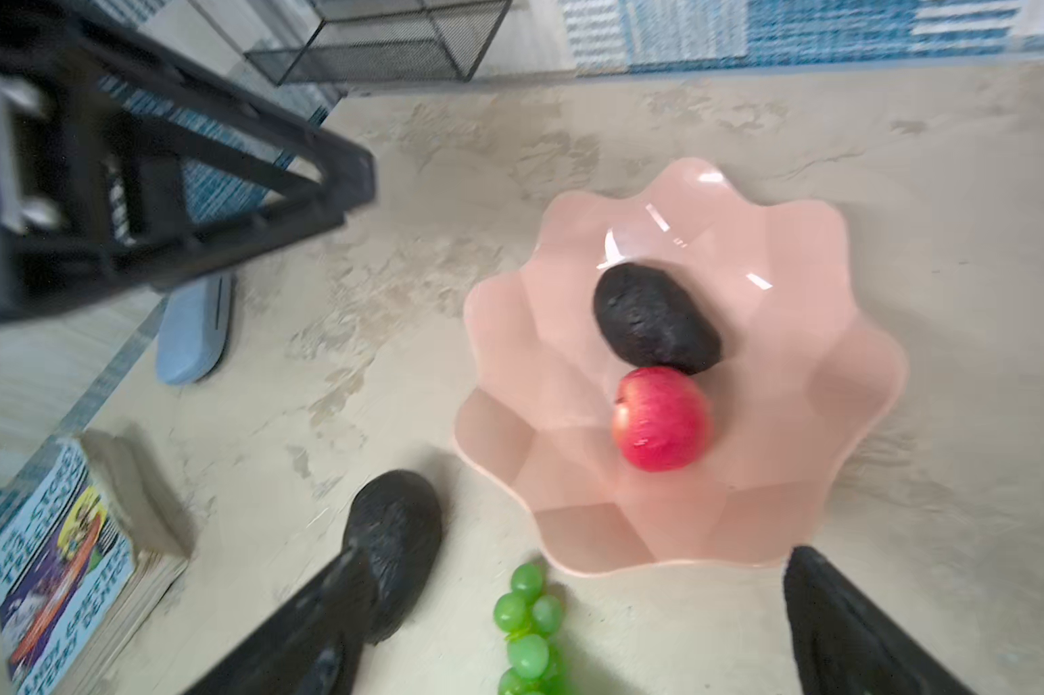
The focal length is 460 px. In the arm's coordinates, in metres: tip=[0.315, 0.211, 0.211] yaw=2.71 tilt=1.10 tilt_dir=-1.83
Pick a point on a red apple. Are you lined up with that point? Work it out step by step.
Red apple: pixel (660, 415)
Where the gripper would land, going straight down: (684, 625)
Gap right in the picture ~ 0.007 m (measured in the arm's xy plane; from this camera angle, the point appears left of the landing spot)
Gap up in the picture ~ 0.086 m
Picture right, in the arm's axes = (cos(yaw), sin(yaw)) = (cos(2.71), sin(2.71)) = (-0.908, 0.418)
Picture up, in the arm's axes = (-sin(yaw), cos(yaw)) = (-0.418, -0.908)
Move = gap right * picture right + gap up * picture up = 0.007 * (-0.908, 0.418) + 0.086 * (-0.418, -0.908) = (-0.042, -0.075) m
New position = tip + move = (0.315, 0.211) + (-0.042, -0.075) = (0.273, 0.136) m
Distance to move = sqrt((-0.042)**2 + (-0.075)**2) = 0.086 m
Lined up (within 0.02 m)? 0.086 >= 0.02, so no
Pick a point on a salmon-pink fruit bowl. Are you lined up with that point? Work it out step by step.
Salmon-pink fruit bowl: pixel (804, 384)
Where the gripper would land, going straight down: (684, 625)
Gap right in the picture ~ 0.087 m
Gap up in the picture ~ 0.108 m
Picture right, in the arm's axes = (cos(yaw), sin(yaw)) = (cos(2.71), sin(2.71)) = (-0.908, 0.418)
Picture up, in the arm's axes = (-sin(yaw), cos(yaw)) = (-0.418, -0.908)
Move = gap right * picture right + gap up * picture up = 0.087 * (-0.908, 0.418) + 0.108 * (-0.418, -0.908) = (-0.124, -0.062) m
New position = tip + move = (0.315, 0.211) + (-0.124, -0.062) = (0.191, 0.149) m
Distance to move = sqrt((-0.124)**2 + (-0.062)**2) = 0.139 m
Lined up (within 0.02 m)? 0.139 >= 0.02, so no
